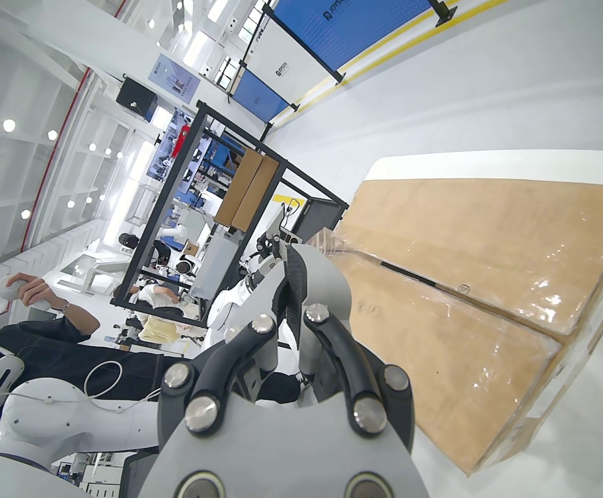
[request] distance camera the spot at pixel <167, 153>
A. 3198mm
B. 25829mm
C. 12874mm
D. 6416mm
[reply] A
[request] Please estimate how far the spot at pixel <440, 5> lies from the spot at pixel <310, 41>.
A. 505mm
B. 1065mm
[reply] B
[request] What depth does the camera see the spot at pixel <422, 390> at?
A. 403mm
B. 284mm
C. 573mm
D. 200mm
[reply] D
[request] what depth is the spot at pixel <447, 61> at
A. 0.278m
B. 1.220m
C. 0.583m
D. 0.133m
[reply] B
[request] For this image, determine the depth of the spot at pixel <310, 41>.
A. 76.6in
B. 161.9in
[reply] A
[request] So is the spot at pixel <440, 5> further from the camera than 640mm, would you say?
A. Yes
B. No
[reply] A
